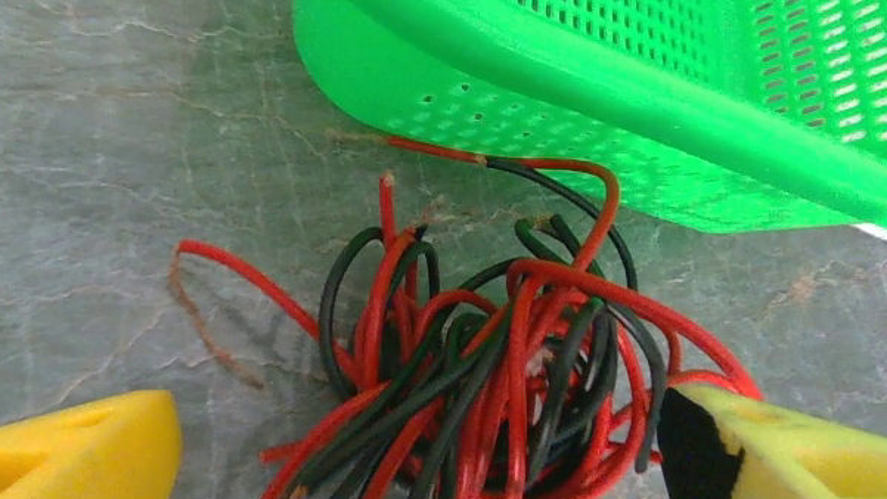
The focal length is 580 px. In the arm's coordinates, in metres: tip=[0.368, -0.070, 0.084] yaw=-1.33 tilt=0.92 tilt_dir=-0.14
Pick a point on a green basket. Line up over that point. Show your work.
Green basket: pixel (563, 9)
Spot straight below the gripper: (358, 420)
Gap right in the picture ≈ 0.096 m
Gap up in the picture ≈ 0.159 m
Picture right, in the arm's axes = (cos(yaw), sin(yaw)) = (cos(-1.33), sin(-1.33)) = (0.238, -0.971)
Picture up, in the arm's axes = (-sin(yaw), cos(yaw)) = (0.971, 0.238)
Move = gap right × picture right + gap up × picture up = 0.096 × (0.238, -0.971) + 0.159 × (0.971, 0.238) = (0.177, -0.055) m
Goal = tip + move = (0.368, -0.070) + (0.177, -0.055) = (0.545, -0.125) m
Distance to move = √(0.177² + (-0.055)²) = 0.185 m
Lined up before moving (within 0.02 m)? 0.185 ≥ 0.02, so no
